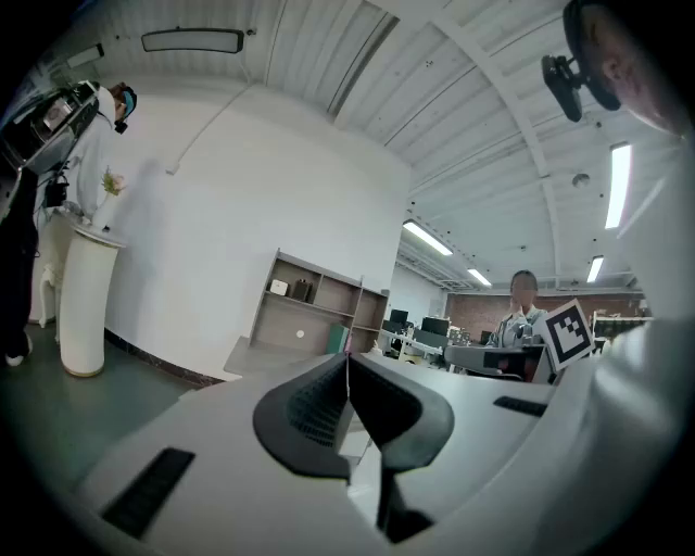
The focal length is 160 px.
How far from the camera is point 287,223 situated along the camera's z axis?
1.08m

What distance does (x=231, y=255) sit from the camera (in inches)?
36.13

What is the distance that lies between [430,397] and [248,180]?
4.548ft

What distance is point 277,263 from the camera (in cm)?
103.9

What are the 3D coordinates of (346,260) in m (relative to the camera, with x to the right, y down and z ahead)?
(-0.003, -0.132, 1.272)

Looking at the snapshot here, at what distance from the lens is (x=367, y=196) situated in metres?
1.40

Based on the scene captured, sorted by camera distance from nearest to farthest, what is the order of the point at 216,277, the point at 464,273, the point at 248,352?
the point at 248,352
the point at 216,277
the point at 464,273

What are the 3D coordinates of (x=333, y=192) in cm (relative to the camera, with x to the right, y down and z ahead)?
(-11.0, -69.2, 125.4)

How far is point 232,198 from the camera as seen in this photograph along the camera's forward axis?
0.92 meters

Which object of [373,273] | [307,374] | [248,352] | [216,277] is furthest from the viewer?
[373,273]

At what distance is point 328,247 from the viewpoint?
1.21m

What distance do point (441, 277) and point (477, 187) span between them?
371.1 centimetres

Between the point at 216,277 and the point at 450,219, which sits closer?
the point at 216,277

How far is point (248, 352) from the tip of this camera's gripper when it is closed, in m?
0.89

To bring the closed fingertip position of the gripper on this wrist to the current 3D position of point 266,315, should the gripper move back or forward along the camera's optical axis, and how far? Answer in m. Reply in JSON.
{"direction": "forward", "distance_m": 0.884}

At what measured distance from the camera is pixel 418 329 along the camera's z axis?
124.44 inches

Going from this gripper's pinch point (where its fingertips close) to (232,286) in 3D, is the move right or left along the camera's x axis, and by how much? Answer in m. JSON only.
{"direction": "left", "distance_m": 0.731}

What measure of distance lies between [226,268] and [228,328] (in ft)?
1.25

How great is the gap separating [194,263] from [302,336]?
33.95 inches

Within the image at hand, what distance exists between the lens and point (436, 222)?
277.2 centimetres

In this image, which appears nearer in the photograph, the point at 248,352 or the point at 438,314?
the point at 248,352

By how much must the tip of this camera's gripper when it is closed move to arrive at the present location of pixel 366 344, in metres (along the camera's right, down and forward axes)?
(0.147, 0.498, 1.156)

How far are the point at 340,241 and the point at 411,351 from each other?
339.1 centimetres

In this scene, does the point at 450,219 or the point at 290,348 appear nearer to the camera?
the point at 290,348

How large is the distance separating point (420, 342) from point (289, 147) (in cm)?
360.5

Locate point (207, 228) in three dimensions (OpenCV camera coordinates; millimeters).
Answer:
(-900, -313, 849)

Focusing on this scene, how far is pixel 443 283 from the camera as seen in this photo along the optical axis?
5171 mm
